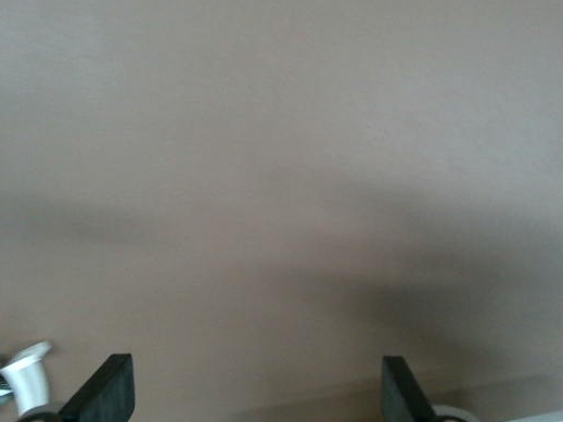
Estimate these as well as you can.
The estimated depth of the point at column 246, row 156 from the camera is 14 inches.
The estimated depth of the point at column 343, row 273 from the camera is 15 inches.
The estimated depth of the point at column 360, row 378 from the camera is 16 inches.
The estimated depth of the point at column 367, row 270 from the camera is 15 inches.
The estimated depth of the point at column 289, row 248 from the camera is 15 inches.
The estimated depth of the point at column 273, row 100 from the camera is 13 inches.
